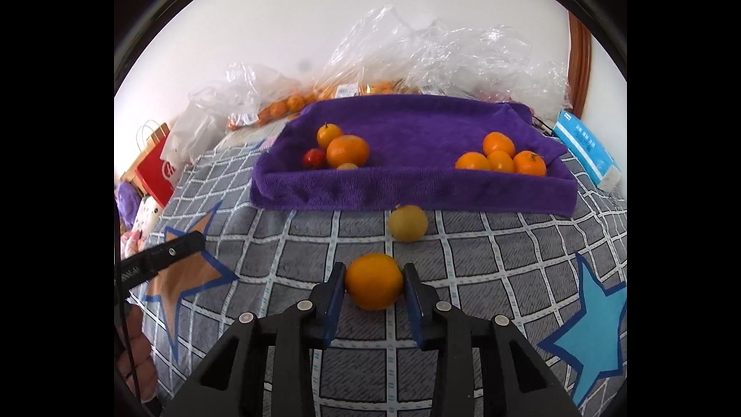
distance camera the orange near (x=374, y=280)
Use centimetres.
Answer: The distance between the lens and the orange near (x=374, y=280) is 10.0 cm.
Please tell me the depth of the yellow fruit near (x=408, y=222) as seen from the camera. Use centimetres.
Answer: The distance from the camera to the yellow fruit near (x=408, y=222) is 13.2 cm.
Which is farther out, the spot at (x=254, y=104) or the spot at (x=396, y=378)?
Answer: Of the spot at (x=254, y=104) and the spot at (x=396, y=378), the camera is farther from the spot at (x=254, y=104).
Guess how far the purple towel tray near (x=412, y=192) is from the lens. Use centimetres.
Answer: The range from the camera to the purple towel tray near (x=412, y=192) is 14.7 cm.
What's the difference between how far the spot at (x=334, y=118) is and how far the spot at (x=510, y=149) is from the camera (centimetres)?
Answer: The distance from the camera to the spot at (x=334, y=118) exceeds that to the spot at (x=510, y=149) by 9.3 cm.
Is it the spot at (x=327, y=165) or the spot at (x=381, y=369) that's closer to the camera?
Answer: Comparing the spot at (x=327, y=165) with the spot at (x=381, y=369), the nearer to the camera is the spot at (x=381, y=369).
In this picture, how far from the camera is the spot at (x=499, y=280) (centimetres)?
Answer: Along the camera's viewing axis, the spot at (x=499, y=280) is 11.4 cm out.
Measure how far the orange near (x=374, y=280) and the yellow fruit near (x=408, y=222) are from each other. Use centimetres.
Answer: A straight line from the orange near (x=374, y=280) to the yellow fruit near (x=408, y=222) would be 4.9 cm long.
